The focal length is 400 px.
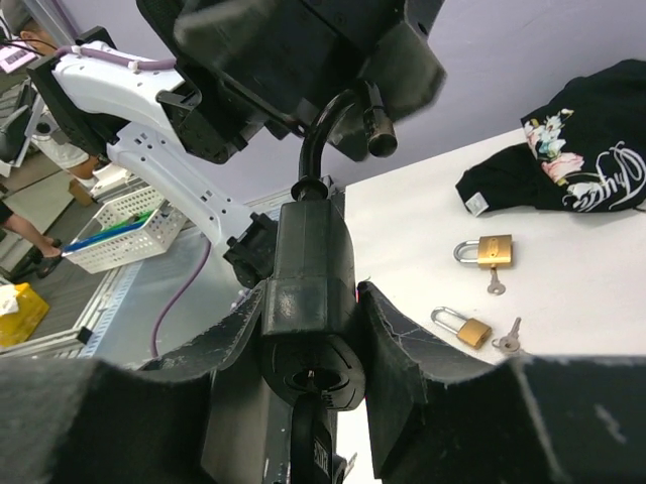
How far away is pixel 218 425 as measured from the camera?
0.063 metres

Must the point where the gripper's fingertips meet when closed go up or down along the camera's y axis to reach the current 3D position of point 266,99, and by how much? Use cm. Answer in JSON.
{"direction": "up", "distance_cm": 8.1}

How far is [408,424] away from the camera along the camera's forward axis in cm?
6.8

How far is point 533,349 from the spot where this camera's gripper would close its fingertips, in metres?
0.353

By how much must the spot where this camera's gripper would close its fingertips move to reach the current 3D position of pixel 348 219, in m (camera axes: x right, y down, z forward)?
(0.048, -0.059, 0.549)

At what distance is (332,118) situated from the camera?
0.159m

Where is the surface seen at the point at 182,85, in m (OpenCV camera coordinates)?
(-0.116, -0.131, 0.324)

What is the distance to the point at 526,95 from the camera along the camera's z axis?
67.9 cm

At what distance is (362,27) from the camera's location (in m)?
0.187

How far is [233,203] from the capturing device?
20.30 inches

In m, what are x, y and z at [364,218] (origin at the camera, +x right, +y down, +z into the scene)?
(0.073, -0.043, 0.681)

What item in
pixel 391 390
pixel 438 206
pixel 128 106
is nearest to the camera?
pixel 391 390

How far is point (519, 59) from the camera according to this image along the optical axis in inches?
25.24

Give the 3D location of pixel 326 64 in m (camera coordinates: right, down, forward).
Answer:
(0.002, -0.085, 0.186)

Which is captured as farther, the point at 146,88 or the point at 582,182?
the point at 582,182

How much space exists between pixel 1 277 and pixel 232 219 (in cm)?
366.7

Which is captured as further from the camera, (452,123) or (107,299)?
(107,299)

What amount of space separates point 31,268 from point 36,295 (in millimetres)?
907

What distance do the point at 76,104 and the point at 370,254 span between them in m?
0.426

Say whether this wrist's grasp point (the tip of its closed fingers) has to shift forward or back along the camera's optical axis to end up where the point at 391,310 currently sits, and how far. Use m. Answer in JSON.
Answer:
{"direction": "back", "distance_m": 0.039}

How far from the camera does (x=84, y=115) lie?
0.441 m

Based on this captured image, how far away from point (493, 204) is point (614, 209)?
139 millimetres

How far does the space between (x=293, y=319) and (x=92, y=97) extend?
1.363 feet

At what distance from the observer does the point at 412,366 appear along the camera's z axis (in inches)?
2.75

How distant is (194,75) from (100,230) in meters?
0.918

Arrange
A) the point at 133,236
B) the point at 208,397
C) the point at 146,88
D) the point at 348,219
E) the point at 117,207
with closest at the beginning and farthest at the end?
the point at 208,397, the point at 146,88, the point at 348,219, the point at 133,236, the point at 117,207
